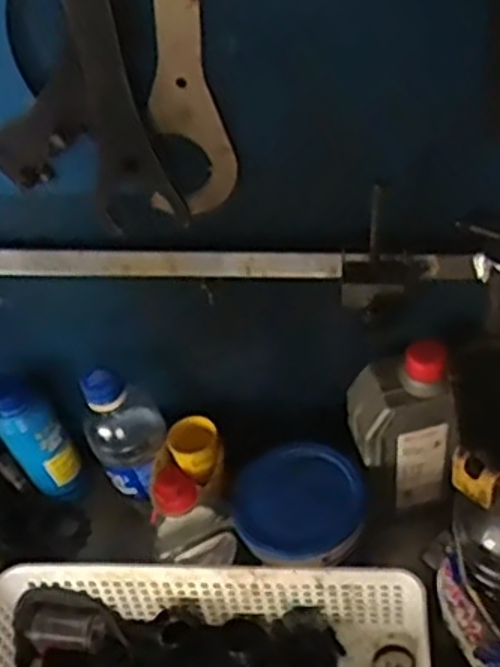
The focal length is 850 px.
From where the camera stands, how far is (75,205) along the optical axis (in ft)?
1.893

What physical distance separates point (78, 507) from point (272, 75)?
416 millimetres

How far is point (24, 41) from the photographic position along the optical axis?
51.6cm

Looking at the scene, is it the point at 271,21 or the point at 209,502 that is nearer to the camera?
the point at 271,21

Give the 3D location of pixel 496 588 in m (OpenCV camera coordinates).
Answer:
(0.146, 0.151, 0.484)

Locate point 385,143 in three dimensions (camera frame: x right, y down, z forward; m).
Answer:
(0.094, -0.130, 0.597)

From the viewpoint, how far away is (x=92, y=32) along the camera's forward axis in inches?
19.07

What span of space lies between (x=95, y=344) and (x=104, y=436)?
74 mm

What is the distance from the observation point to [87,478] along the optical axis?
78.3 centimetres

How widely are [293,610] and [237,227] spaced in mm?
302

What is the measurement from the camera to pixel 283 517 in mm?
640

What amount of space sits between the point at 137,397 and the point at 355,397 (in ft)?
0.601

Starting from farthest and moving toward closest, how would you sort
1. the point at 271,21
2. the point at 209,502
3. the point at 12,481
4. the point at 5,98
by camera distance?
the point at 12,481, the point at 209,502, the point at 271,21, the point at 5,98

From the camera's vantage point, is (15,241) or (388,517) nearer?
(15,241)

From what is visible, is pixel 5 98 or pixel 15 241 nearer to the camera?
pixel 5 98

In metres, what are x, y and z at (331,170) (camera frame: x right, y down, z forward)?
(0.060, -0.117, 0.630)

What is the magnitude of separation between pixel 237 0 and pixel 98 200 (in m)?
0.164

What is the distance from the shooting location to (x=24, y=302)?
665mm

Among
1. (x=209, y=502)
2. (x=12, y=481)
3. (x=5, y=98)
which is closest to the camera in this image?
(x=5, y=98)

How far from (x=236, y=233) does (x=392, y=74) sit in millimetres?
181

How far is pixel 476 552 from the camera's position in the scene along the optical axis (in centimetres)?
47.1

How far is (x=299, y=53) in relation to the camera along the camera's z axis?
0.591 meters

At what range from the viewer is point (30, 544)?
0.740 metres
